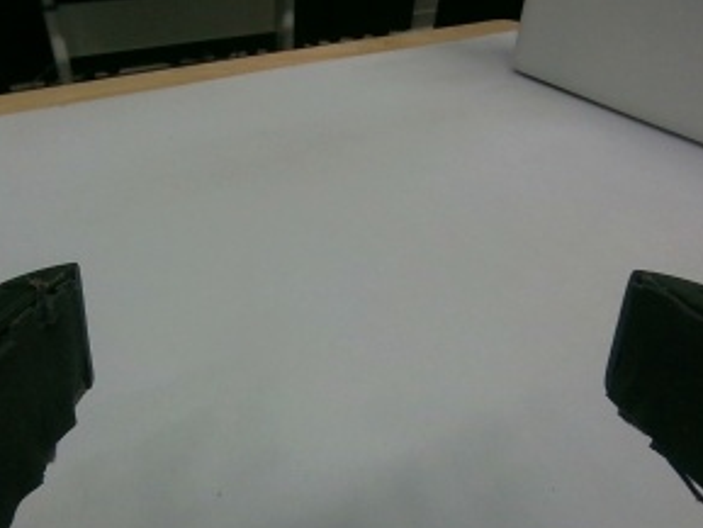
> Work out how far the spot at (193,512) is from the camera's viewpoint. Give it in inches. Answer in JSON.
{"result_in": 6.1}
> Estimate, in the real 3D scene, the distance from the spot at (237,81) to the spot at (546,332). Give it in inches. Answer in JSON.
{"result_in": 12.8}
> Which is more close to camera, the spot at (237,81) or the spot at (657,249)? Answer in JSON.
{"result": "spot at (657,249)"}
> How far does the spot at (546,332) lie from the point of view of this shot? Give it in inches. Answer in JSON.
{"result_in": 9.2}
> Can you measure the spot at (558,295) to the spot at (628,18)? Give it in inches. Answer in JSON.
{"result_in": 10.4}
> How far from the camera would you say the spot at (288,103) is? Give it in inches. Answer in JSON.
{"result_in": 16.0}
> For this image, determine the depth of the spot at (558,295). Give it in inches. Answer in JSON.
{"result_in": 10.0}
